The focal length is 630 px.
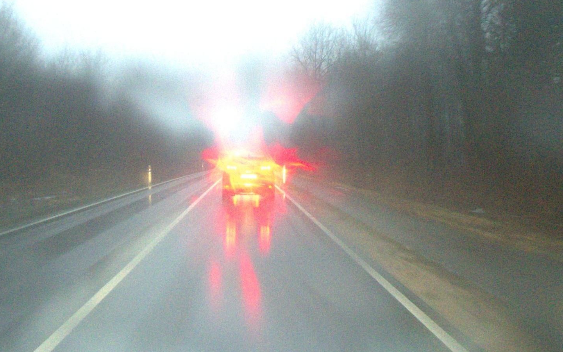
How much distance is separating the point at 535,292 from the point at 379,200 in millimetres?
16771

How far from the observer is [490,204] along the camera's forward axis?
2396cm

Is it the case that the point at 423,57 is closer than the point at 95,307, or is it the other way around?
the point at 95,307

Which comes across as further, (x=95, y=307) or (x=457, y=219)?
(x=457, y=219)

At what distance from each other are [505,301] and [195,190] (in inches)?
527

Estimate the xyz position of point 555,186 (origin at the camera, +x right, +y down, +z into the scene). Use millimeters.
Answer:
(8008, 290, 18768)

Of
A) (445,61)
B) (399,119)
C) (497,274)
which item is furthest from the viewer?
(399,119)

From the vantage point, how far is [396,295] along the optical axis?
727 cm

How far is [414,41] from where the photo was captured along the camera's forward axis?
25239 mm

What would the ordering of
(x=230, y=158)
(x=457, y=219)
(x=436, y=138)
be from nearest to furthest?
(x=457, y=219)
(x=230, y=158)
(x=436, y=138)

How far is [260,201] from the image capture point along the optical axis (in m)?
19.9

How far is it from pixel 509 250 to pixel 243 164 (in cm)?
934

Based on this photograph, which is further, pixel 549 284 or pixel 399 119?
pixel 399 119

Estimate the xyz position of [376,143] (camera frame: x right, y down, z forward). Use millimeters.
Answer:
(6640, -2149, 44656)

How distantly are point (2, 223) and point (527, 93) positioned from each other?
16100 millimetres

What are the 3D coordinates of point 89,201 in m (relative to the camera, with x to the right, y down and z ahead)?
(-6.96, 0.86, 22.65)

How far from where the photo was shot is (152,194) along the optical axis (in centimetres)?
3799

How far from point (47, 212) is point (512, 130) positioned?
49.0 feet

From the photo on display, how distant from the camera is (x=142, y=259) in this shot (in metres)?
9.25

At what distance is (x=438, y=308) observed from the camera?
690 centimetres

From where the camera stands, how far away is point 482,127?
25204 mm

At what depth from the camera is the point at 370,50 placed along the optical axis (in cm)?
3361

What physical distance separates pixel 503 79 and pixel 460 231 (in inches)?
337
